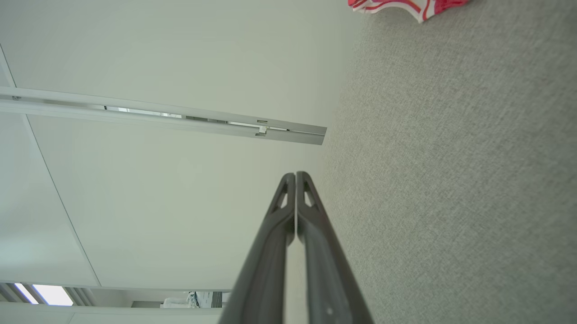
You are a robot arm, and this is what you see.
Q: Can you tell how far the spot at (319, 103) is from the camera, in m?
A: approximately 0.755 m
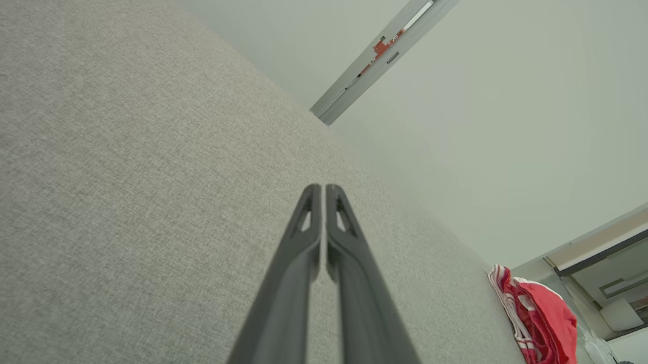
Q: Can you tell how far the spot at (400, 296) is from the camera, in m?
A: approximately 0.316 m
